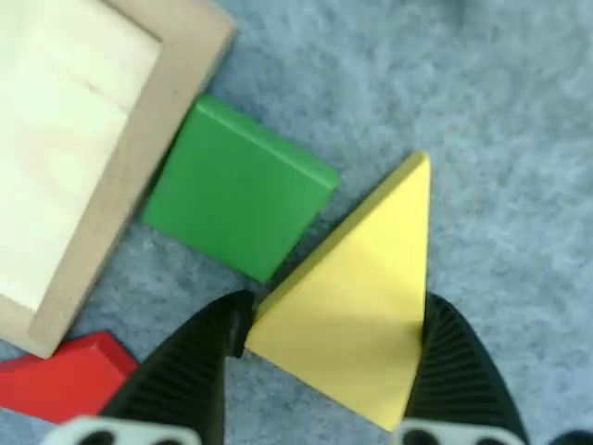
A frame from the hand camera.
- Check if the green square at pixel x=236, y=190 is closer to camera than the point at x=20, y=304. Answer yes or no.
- yes
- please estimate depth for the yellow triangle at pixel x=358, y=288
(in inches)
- roughly 3.9 in
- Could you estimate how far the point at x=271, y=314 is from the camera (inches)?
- roughly 4.1 in
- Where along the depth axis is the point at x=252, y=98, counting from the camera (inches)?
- roughly 3.6 in
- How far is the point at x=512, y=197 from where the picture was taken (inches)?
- roughly 3.8 in
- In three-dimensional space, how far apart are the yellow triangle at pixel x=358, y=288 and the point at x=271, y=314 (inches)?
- roughly 0.9 in
